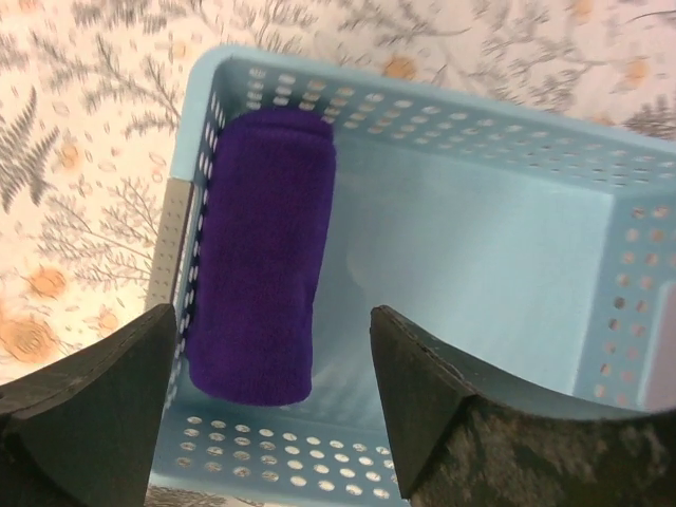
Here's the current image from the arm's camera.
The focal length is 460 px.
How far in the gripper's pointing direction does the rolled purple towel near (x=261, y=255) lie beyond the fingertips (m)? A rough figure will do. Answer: 0.07
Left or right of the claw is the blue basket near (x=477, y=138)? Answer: right
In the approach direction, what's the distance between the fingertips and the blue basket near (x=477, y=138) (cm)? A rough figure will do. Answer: 13
